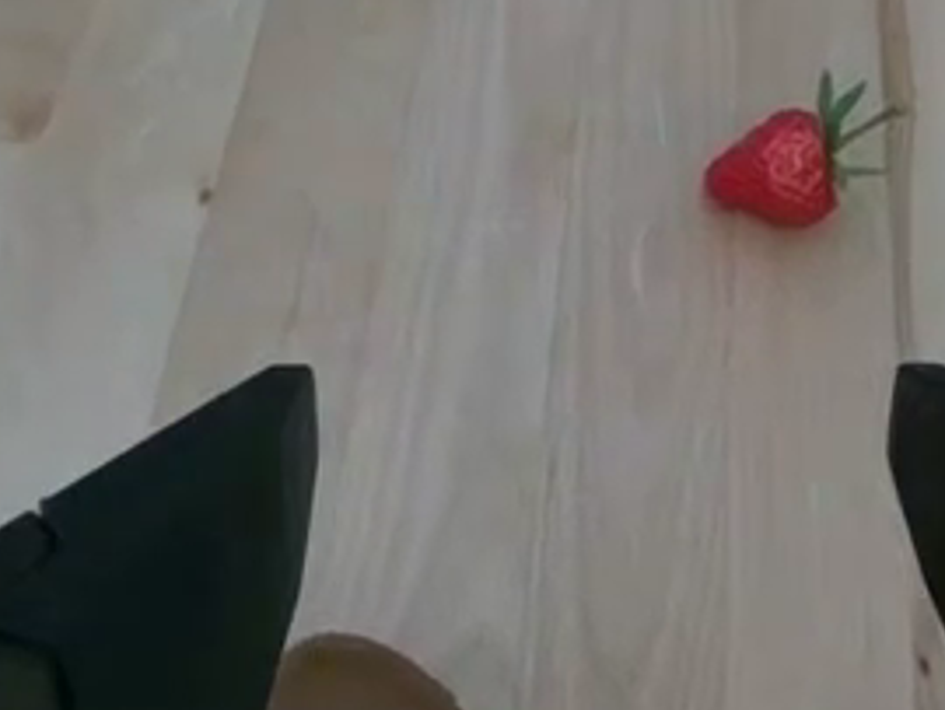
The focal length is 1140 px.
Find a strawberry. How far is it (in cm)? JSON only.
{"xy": [778, 176], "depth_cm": 29.8}
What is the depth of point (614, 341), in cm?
29.4
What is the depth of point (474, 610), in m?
0.26
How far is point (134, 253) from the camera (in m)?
0.28
